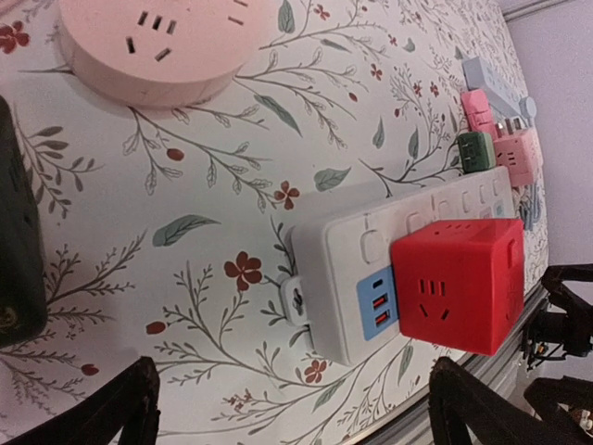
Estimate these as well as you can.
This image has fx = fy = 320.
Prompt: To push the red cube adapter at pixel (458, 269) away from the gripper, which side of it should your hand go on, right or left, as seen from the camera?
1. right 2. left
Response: 2.

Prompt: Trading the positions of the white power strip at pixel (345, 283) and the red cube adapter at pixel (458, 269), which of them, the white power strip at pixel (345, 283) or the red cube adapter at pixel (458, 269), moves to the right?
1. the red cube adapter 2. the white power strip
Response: 2.

